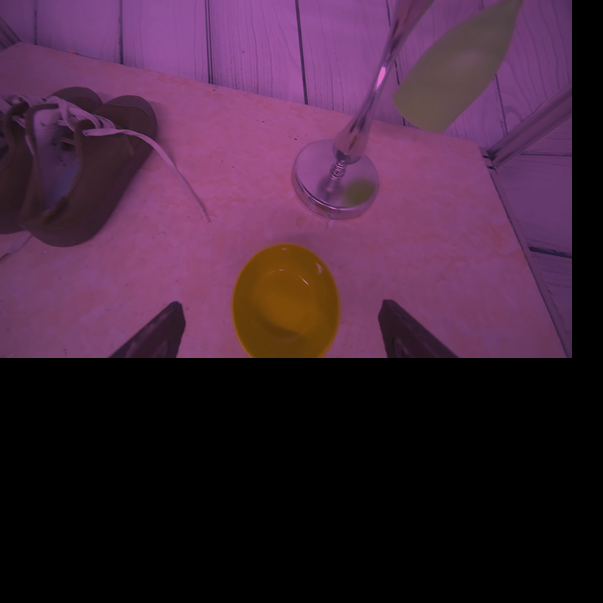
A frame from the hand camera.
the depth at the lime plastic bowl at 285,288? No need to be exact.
25 cm from the camera.

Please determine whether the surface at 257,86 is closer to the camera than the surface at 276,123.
no

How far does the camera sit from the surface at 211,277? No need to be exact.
That's 25 cm.

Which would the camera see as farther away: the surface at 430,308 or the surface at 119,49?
The surface at 119,49.

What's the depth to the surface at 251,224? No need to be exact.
29 cm from the camera.

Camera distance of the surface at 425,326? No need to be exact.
It's about 25 cm away.

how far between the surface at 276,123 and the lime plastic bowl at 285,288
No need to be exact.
The distance is about 29 cm.

